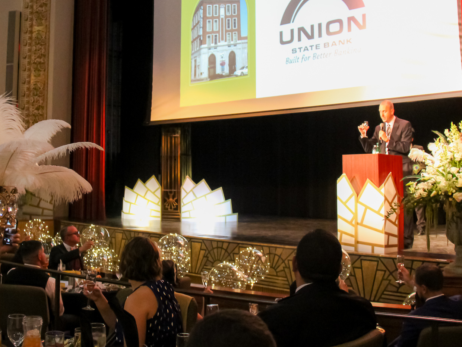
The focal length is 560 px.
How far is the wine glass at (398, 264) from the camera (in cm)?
459.4
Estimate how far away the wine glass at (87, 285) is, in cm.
230.2
